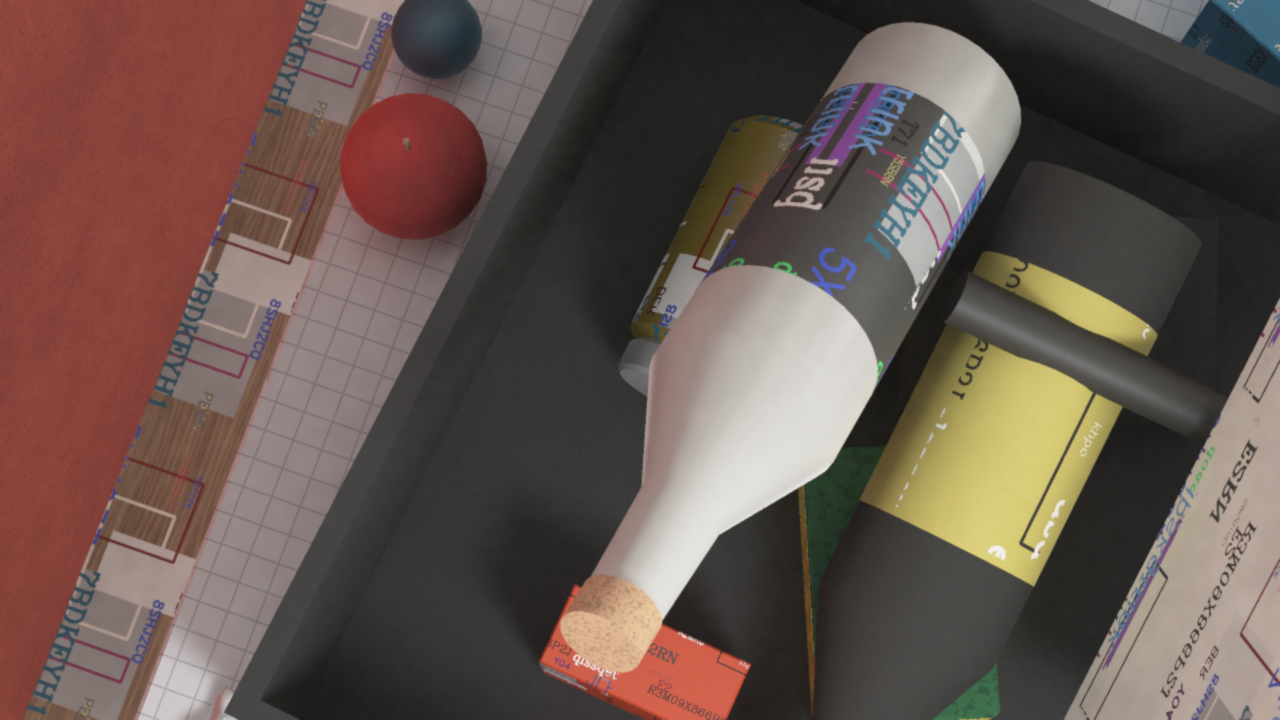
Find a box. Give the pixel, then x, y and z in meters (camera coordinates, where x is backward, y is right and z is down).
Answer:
(659,679), at (-0.989, 0.008, 0.127)

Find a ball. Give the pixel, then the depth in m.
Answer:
(436,36), 1.069 m

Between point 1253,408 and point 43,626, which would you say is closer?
point 1253,408

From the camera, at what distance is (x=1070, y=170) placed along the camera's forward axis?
3.140 ft

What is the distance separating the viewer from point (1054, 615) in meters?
1.056

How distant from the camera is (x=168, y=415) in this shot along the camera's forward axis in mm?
1768

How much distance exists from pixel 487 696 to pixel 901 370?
0.735ft

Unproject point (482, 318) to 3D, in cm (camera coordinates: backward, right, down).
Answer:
(-102.1, -6.5, -1.7)

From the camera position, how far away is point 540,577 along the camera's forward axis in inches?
41.66

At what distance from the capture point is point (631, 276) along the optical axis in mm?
1085

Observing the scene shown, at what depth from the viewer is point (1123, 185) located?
3.590 ft

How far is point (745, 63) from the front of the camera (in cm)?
110.4

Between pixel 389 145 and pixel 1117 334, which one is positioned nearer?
pixel 1117 334

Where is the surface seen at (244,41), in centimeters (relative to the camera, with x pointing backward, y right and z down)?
(-169.6, -27.1, -21.8)

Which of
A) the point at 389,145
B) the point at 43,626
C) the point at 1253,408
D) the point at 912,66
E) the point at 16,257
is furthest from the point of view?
the point at 43,626

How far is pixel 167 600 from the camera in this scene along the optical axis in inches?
68.57

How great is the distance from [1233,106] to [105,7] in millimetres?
669

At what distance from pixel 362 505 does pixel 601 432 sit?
15.3 centimetres

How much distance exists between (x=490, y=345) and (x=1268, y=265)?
0.342 metres
